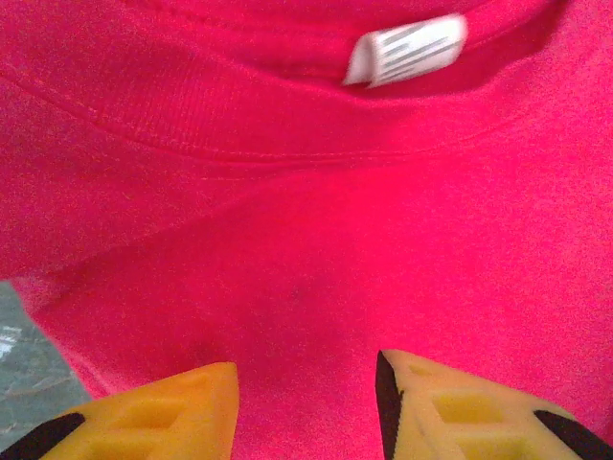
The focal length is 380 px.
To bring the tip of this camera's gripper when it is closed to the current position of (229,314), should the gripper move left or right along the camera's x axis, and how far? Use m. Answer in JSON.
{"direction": "left", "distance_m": 0.023}

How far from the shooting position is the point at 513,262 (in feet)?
0.487

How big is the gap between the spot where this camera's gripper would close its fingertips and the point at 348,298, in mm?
37

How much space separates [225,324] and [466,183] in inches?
3.90

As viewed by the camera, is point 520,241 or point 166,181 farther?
point 520,241

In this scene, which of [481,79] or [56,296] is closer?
[56,296]

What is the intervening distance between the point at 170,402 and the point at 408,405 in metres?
0.044

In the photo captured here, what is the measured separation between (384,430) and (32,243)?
0.334 feet

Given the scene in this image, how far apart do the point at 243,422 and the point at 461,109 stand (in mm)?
127

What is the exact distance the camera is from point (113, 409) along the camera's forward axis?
0.066 meters

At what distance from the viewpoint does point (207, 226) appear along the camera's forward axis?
0.116 metres

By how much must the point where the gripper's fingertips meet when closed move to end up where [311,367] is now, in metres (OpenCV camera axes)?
(0.002, 0.011, 0.031)

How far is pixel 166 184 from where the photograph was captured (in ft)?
0.348

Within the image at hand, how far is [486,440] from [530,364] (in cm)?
11.9

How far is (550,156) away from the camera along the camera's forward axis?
14.7 centimetres

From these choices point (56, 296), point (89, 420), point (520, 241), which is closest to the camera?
point (89, 420)

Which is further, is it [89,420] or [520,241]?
[520,241]

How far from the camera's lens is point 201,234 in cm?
11.6

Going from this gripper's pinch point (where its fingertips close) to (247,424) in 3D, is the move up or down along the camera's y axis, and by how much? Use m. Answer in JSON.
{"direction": "down", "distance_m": 0.028}

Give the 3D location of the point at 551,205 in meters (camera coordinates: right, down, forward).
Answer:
(0.100, -0.010, 0.150)

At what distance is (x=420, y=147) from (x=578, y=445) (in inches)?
3.72

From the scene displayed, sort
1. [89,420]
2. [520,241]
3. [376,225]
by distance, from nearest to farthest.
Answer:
1. [89,420]
2. [376,225]
3. [520,241]

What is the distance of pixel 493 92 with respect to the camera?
0.434ft

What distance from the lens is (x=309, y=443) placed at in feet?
0.416

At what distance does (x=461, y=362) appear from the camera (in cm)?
14.4

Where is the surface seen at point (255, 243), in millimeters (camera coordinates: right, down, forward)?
(-15, 4, 118)

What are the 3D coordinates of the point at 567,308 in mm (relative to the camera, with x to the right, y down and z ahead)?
(113, 33, 159)
